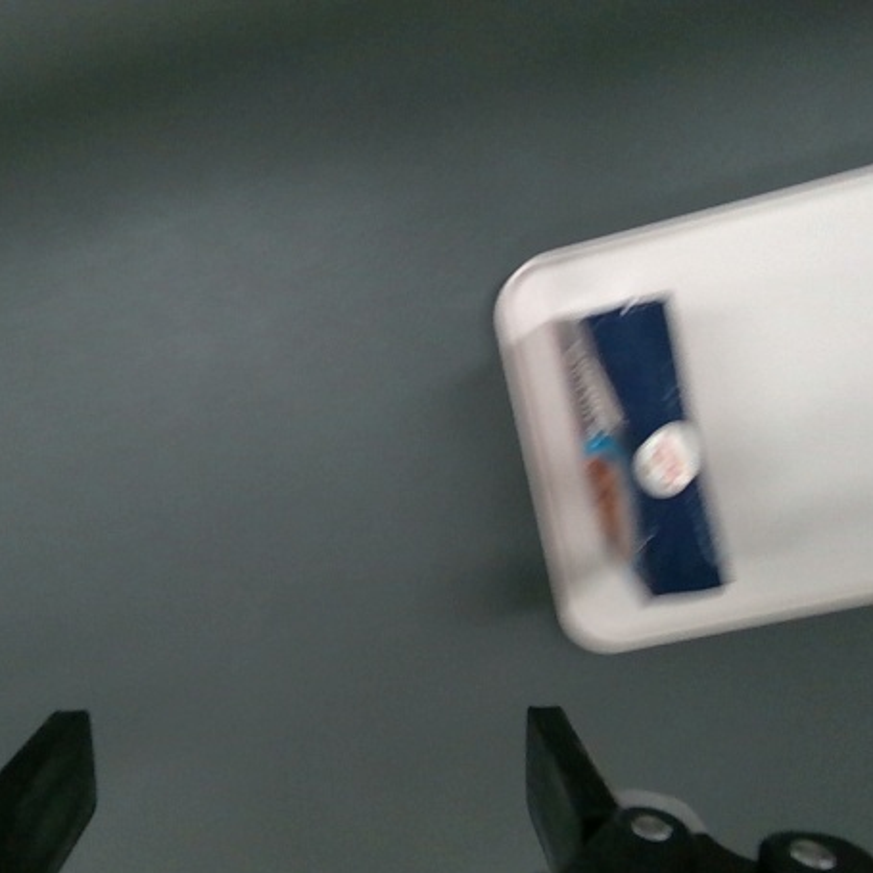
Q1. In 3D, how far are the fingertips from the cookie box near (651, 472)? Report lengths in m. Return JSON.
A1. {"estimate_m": 0.25}

